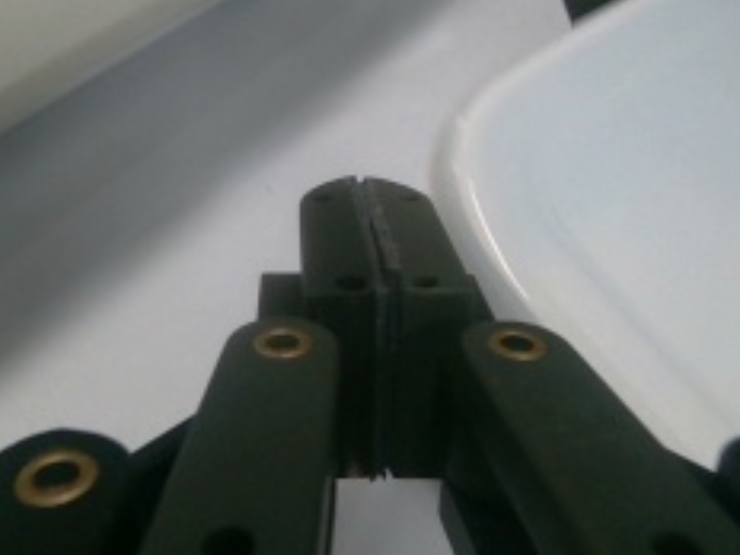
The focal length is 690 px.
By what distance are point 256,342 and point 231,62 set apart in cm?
12.4

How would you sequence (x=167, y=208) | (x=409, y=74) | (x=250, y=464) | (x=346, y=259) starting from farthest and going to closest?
(x=409, y=74)
(x=167, y=208)
(x=346, y=259)
(x=250, y=464)

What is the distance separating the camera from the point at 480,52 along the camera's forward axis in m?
0.208

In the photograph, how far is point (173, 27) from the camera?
17.5cm

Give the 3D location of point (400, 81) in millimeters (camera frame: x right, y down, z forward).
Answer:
(8, -55, 193)

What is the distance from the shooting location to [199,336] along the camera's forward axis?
0.142m

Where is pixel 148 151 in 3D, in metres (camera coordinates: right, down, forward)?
(-0.053, -0.030, 0.160)

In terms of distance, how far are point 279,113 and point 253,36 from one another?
0.028 metres

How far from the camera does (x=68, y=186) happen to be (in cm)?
15.0

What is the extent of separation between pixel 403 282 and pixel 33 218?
0.097 m

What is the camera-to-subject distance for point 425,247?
0.312 feet

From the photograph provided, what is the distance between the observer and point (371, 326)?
0.085 meters

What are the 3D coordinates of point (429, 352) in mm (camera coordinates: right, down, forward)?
(7, 9, 85)

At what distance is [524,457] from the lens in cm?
6.2

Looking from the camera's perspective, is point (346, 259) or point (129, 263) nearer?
point (346, 259)

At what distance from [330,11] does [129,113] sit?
70 millimetres

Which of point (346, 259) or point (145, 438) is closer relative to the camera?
point (346, 259)

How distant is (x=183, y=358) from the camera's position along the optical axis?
0.455 feet

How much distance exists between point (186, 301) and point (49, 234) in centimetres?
3.3

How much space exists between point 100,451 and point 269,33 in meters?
0.153

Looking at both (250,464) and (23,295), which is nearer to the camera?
(250,464)

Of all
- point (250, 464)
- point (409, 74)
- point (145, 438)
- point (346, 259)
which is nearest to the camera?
point (250, 464)

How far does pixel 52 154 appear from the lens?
15.2cm
